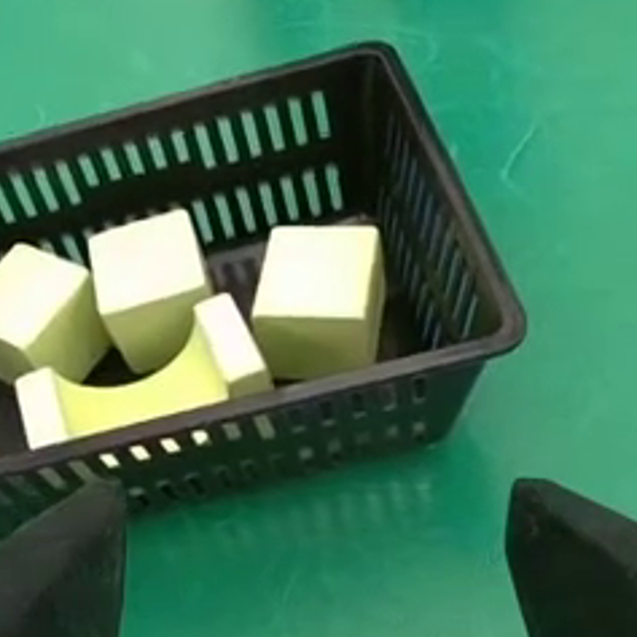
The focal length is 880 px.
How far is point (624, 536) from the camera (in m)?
0.087
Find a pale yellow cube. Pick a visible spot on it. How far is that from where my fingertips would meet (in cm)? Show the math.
Where the fingertips would meet: at (321, 515), depth ≈ 10.9 cm
Pale yellow cube: at (321, 280), depth ≈ 21.7 cm
Forward = object depth - fingertip depth = 21.7 - 10.9 = 10.8 cm
Right of the fingertips ≈ 1.0 cm
Down from the fingertips ≈ -4.0 cm
Distance = √(forward² + right² + down²) = √(10.8² + 1.0² + (-4.0)²) = 11.6 cm
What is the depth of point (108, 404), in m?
0.225
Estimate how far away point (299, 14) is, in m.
0.349
